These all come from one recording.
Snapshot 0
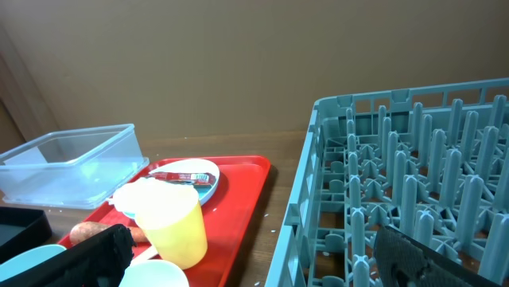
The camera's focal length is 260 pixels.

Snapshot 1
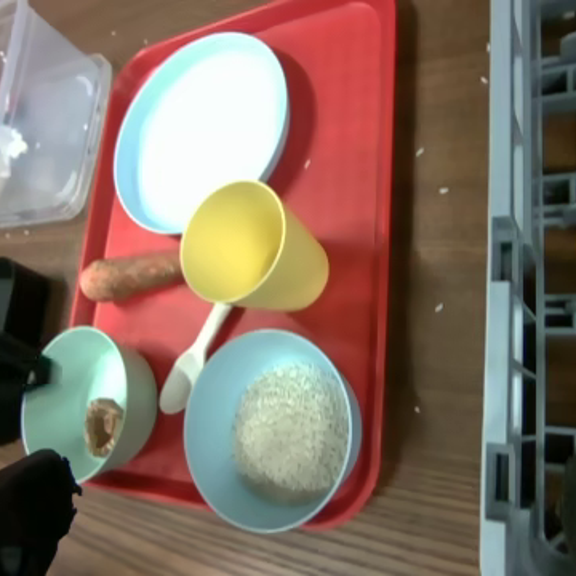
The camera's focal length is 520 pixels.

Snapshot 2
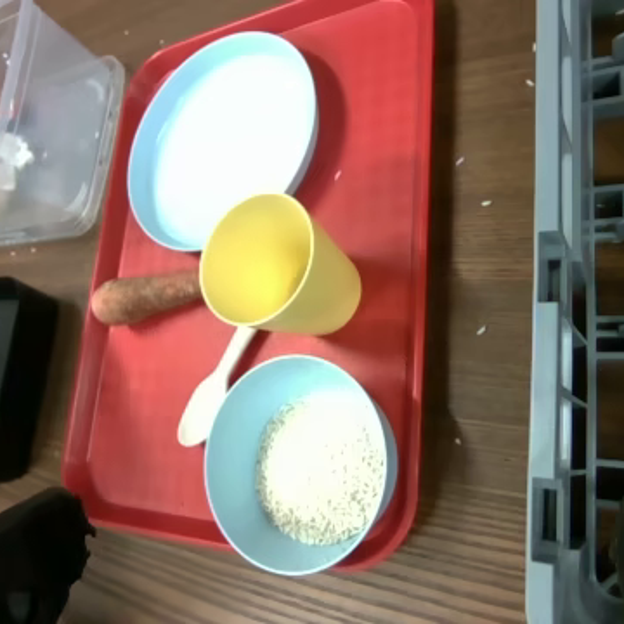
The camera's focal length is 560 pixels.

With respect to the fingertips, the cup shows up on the left side of the frame.
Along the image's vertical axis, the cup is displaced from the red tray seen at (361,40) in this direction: down.
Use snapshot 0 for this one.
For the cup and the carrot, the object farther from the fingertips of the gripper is the carrot.
